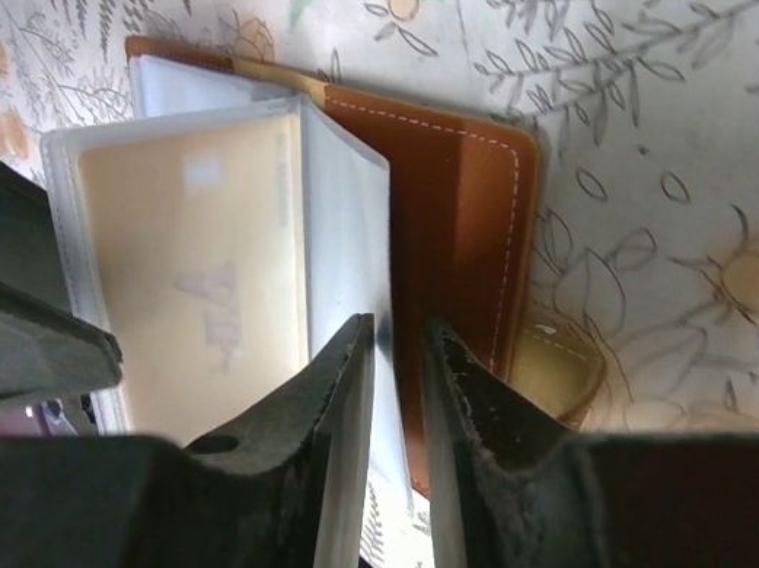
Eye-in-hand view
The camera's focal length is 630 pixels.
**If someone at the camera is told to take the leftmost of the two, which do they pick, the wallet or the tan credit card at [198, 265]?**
The tan credit card

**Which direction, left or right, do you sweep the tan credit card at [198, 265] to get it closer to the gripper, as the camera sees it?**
Right

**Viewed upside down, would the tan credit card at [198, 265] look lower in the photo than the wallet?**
No

